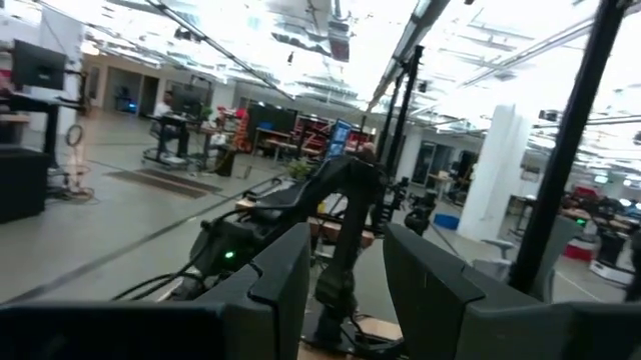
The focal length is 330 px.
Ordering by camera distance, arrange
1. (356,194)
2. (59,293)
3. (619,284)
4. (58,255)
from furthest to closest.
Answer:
(619,284), (58,255), (59,293), (356,194)

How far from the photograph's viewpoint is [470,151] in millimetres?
5560

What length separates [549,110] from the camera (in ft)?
16.279

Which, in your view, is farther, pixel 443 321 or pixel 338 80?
pixel 338 80

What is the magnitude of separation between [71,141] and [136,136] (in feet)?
6.395

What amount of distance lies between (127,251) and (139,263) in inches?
9.82

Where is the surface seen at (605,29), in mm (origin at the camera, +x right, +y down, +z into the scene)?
(520, -282, 590)

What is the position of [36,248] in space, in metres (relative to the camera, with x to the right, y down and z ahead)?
(-2.161, 0.499, 2.424)

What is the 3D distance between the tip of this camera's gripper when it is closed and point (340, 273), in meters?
0.605

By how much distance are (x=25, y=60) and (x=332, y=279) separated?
4.101m

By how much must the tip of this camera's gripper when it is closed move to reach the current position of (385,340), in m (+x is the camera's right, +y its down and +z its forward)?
(0.134, 0.346, 0.635)

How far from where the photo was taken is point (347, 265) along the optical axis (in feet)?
2.184

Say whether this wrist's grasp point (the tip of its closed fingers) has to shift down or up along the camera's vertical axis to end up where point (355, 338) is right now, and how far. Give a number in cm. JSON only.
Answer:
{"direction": "down", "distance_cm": 33.1}

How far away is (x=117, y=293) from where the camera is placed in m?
2.123

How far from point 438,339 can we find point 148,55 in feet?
21.721

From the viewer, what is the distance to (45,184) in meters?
2.954

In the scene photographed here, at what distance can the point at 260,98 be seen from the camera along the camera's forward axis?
5.671m

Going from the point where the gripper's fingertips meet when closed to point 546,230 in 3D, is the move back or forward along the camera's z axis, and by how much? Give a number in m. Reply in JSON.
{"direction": "forward", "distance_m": 0.538}

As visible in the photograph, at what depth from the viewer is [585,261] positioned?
17.525ft

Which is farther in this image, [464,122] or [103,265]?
[464,122]

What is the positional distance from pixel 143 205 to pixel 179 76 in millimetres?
2732

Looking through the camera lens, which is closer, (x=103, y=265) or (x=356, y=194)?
(x=356, y=194)

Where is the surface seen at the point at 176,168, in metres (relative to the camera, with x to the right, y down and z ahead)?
(-2.557, -0.248, 5.674)

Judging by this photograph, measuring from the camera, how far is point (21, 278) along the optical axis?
6.745 feet

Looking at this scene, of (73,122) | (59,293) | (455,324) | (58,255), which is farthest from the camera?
(73,122)

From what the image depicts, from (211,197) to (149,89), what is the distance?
2.455 m

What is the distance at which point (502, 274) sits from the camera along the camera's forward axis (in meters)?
2.367
